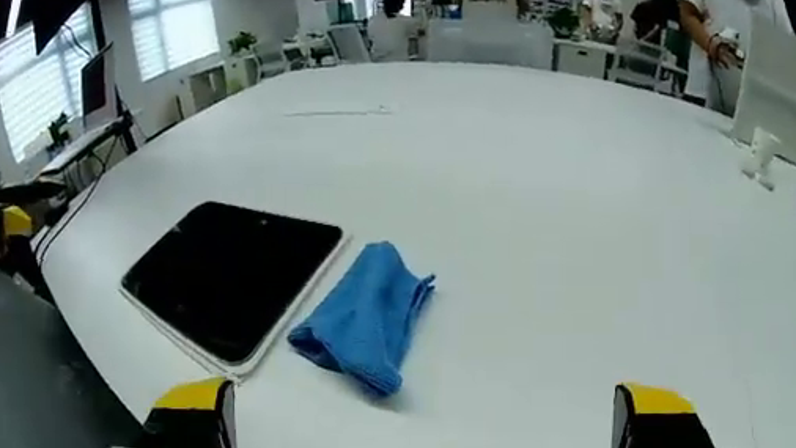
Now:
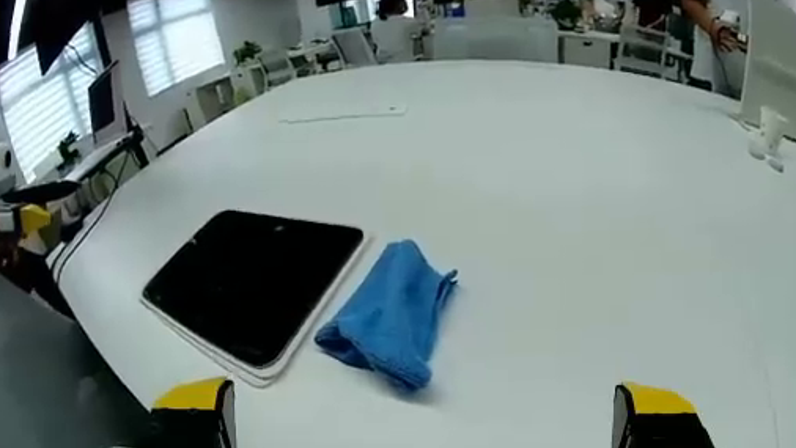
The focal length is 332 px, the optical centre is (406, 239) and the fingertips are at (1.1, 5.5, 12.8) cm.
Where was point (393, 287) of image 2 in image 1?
[368, 290]
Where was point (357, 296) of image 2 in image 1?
[332, 297]
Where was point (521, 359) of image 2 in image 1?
[497, 368]
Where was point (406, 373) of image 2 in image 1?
[376, 379]
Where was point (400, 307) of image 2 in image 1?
[374, 310]
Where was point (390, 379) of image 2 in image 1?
[361, 384]
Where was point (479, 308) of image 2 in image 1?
[456, 313]
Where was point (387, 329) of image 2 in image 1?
[360, 332]
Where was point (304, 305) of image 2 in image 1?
[280, 302]
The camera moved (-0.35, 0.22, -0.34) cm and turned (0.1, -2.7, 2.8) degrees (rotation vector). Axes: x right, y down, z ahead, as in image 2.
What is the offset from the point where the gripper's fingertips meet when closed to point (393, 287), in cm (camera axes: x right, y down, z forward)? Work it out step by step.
Same point in image 1: (368, 290)
Lens distortion: small
With the camera's turn undone = (368, 290) rotated by (-0.1, 2.7, -2.8) degrees = (386, 292)
Disparity in x = 386 - 393 = -7 px, too small to triangulate
Depth by eye ~ 21.7 cm
Right of the camera = (x - centre x) * depth / focal length = (393 - 406) * 21.7 / 332 = -0.8 cm
Down from the camera = (y - centre y) * depth / focal length = (287 - 239) * 21.7 / 332 = 3.1 cm
From the fingertips = (right, down, depth) - fingertips = (-0.8, 3.1, 21.7) - (1.1, 5.5, 12.8) = (-1.9, -2.4, 8.9) cm
Would closing now pinch that exact spot? no
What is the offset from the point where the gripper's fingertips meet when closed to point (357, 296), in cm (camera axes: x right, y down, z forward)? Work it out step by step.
Same point in image 1: (332, 297)
Lens distortion: small
With the camera's turn undone = (332, 297) rotated by (-0.1, 2.7, -2.8) degrees = (351, 300)
Disparity in x = 351 - 357 = -6 px, too small to triangulate
Depth by eye ~ 22.6 cm
Right of the camera = (x - centre x) * depth / focal length = (357 - 406) * 22.6 / 332 = -3.3 cm
Down from the camera = (y - centre y) * depth / focal length = (296 - 239) * 22.6 / 332 = 3.9 cm
From the fingertips = (right, down, depth) - fingertips = (-3.3, 3.9, 22.6) - (1.1, 5.5, 12.8) = (-4.4, -1.6, 9.8) cm
Would closing now pinch that exact spot? no
